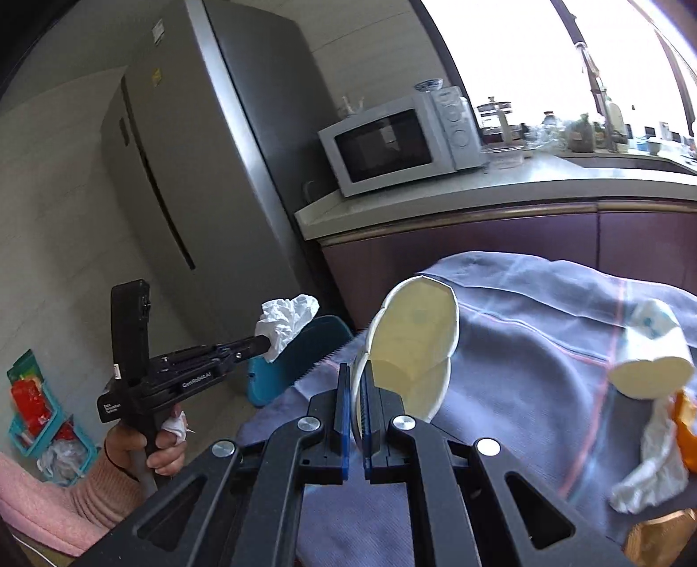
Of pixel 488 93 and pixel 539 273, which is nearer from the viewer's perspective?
pixel 539 273

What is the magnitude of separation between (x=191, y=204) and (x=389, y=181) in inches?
24.80

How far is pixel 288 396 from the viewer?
0.286 meters

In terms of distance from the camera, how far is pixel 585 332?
0.197 metres

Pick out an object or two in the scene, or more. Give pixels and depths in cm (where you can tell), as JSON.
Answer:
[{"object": "orange wrapper", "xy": [690, 437]}, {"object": "fridge", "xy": [209, 152], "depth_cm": 62.1}, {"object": "bin", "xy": [302, 357], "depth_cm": 54.9}, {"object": "squashed paper cup", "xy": [413, 343], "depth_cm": 14.6}, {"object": "white tissue", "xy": [652, 468]}]

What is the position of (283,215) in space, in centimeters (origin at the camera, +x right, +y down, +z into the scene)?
(-17.6, -18.8, 71.9)

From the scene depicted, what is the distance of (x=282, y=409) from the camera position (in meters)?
0.272

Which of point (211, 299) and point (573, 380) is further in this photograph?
point (211, 299)

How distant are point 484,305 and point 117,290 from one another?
359mm

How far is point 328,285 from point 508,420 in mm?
722

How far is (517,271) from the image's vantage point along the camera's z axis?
12.15 inches

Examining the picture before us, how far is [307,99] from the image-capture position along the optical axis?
860 mm

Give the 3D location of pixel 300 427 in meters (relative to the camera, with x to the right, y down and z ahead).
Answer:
(-0.015, 0.043, 0.073)

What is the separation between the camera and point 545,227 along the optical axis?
465mm

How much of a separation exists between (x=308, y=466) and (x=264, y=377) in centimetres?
47.3

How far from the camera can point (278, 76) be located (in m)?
0.725

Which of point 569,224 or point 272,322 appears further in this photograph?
point 569,224

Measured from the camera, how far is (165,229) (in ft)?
2.961
